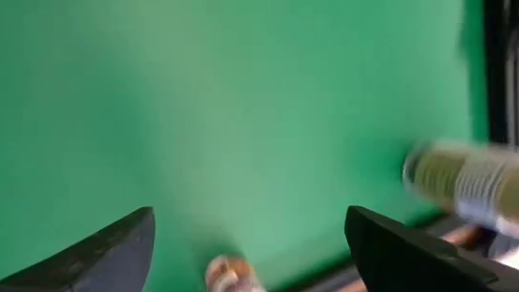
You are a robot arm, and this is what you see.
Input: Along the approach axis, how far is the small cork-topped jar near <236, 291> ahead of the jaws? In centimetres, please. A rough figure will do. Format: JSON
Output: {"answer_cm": 9}
